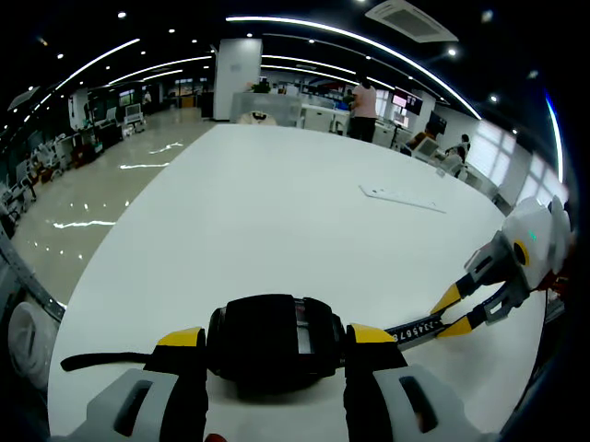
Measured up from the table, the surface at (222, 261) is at 0 mm.
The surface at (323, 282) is 0 mm above the table.
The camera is 174 mm above the table.
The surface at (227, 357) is 82 mm above the table.
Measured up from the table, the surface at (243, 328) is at 87 mm.
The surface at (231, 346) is 85 mm above the table.
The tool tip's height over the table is 55 mm.
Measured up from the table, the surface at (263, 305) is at 91 mm.
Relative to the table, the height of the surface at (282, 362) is 86 mm.
